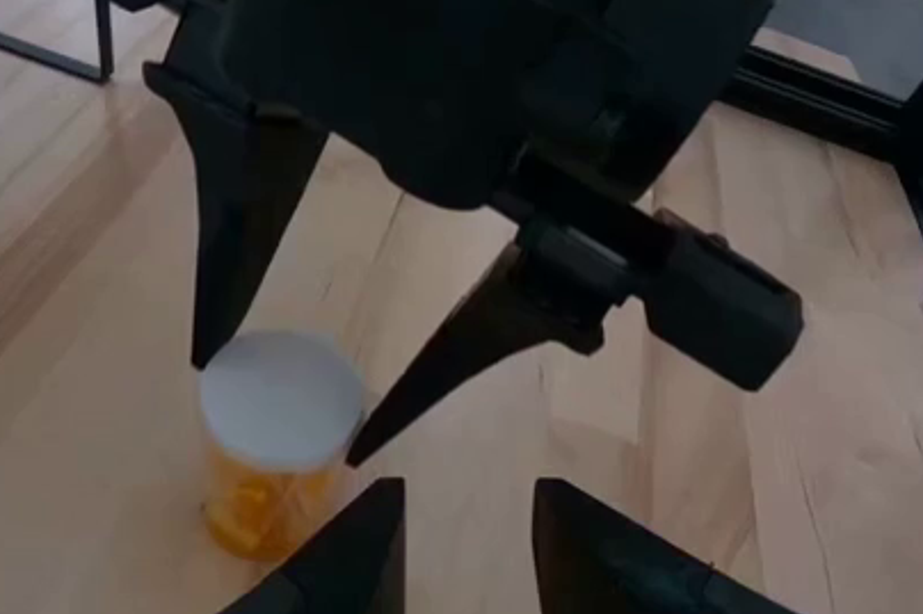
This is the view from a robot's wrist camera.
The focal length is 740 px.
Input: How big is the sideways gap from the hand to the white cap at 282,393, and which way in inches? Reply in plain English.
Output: Approximately 1.8 inches to the left.
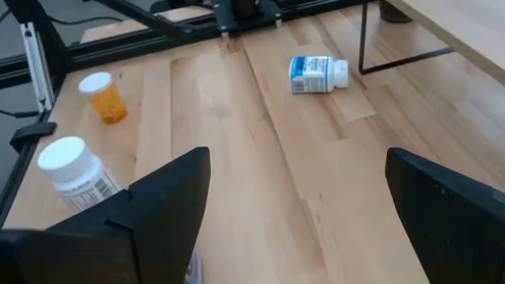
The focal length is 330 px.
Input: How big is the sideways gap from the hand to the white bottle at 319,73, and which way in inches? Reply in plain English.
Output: Approximately 2.2 inches to the right.
